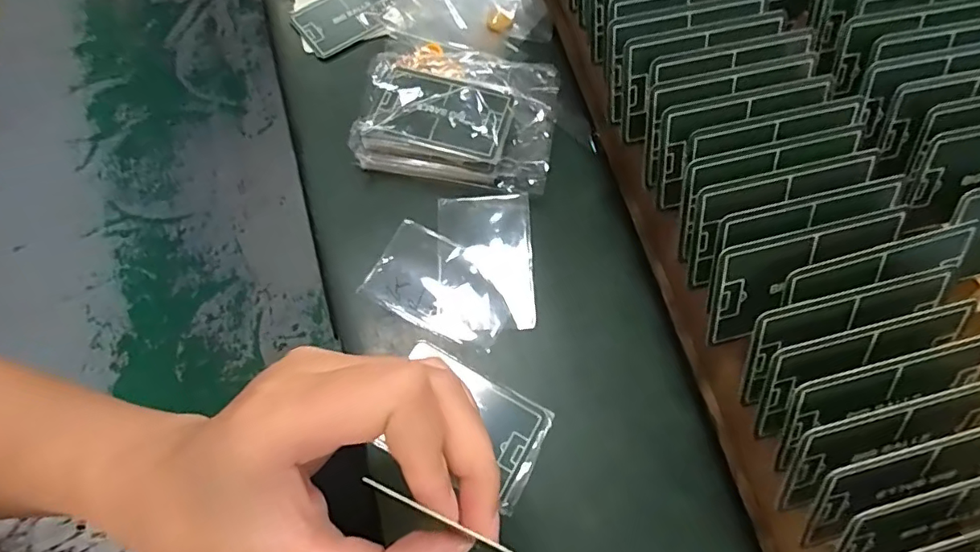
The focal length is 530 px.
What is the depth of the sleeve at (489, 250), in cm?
32.7
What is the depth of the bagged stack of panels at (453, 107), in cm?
34.5
